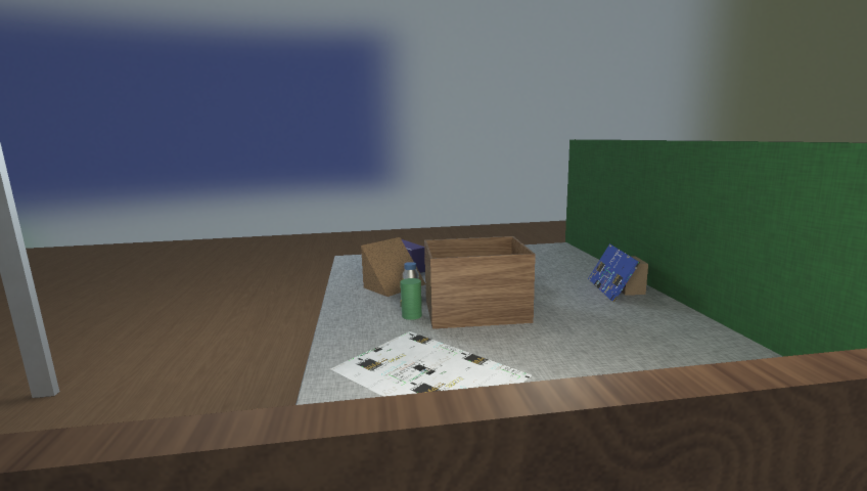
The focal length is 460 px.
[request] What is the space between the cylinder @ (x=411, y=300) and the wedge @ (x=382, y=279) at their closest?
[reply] 5 in
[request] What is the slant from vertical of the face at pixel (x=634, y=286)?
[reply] 0°
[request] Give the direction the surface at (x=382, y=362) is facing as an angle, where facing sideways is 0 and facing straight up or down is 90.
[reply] 90°
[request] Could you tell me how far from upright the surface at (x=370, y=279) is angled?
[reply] 0°
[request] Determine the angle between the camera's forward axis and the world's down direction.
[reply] 76°
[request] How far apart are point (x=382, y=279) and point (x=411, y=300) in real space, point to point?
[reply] 8 in
